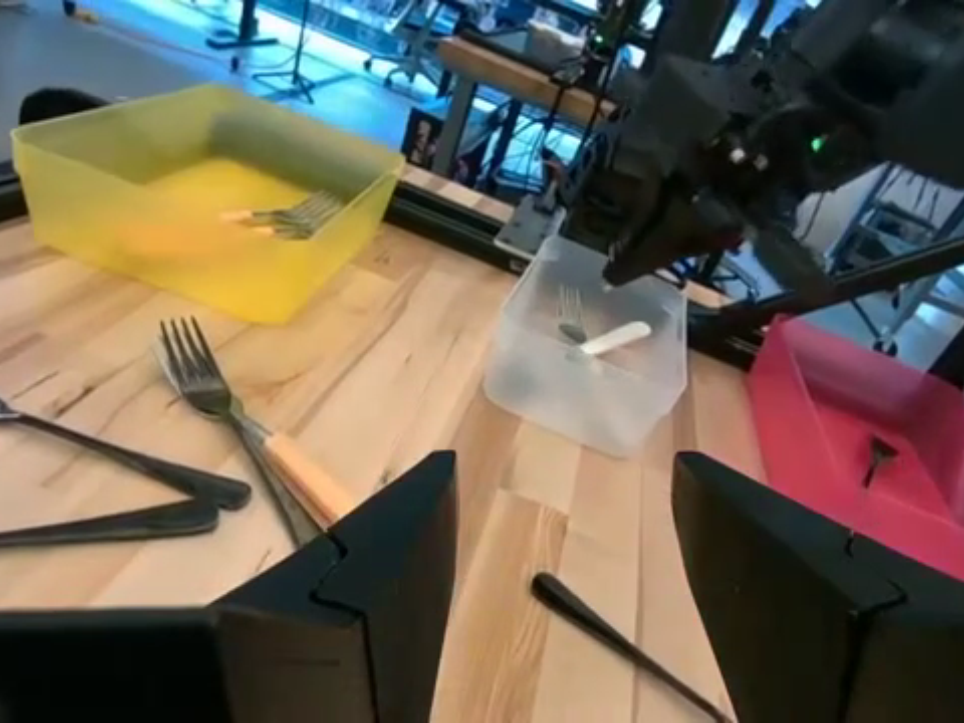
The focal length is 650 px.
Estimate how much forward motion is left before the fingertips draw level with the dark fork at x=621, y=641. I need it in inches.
I'd say 5.8 inches.
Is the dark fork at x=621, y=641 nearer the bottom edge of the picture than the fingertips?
Yes.
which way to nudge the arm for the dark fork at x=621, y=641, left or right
I'm going with right.
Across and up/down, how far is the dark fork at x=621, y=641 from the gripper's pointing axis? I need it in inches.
You'd move 1.7 inches right and 6.7 inches down.
